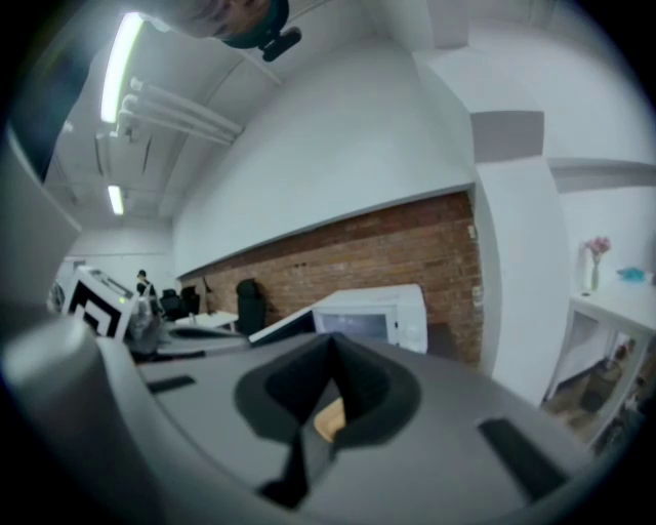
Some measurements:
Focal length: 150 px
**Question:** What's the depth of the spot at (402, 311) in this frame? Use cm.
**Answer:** approx. 43.2 centimetres

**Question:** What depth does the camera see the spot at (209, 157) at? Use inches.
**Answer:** approx. 70.2 inches

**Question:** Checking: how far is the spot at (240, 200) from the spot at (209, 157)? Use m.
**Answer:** approx. 1.582 metres

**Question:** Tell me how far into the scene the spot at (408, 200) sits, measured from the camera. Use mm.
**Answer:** approx. 679 millimetres

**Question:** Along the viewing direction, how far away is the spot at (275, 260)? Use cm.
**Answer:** approx. 124.6 centimetres

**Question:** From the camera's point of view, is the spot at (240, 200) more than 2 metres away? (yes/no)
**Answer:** no

